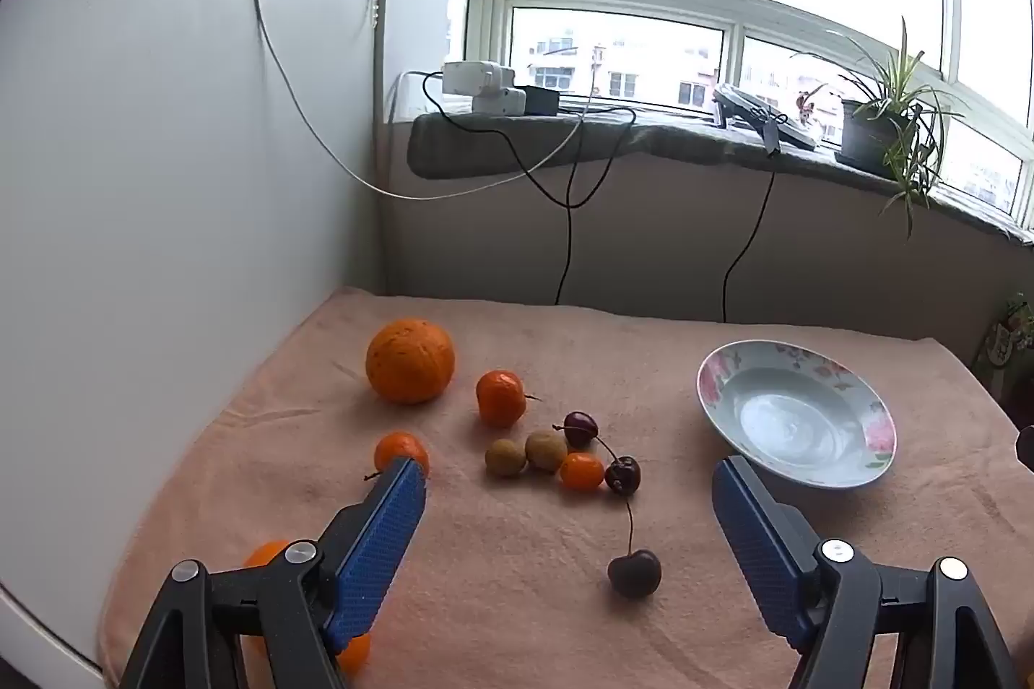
[request] Facing the camera, which way do I nudge the dark cherry at (635, 575) so it gets nearer the small orange fruit at (395, 444), my left or right?
[reply] right
[request] Going to the dark cherry at (635, 575) after the small orange fruit at (395, 444), would the gripper head left or right?
[reply] right
[request] Which of the tiny orange fruit at (499, 388) or the dark cherry at (635, 575) sits with a smaller gap to the image's lower border?
[reply] the dark cherry
[request] Counting pixel rows from the top of the image, which of the small orange fruit at (395, 444) or the dark cherry at (635, 575) has the lower row index?
[reply] the small orange fruit
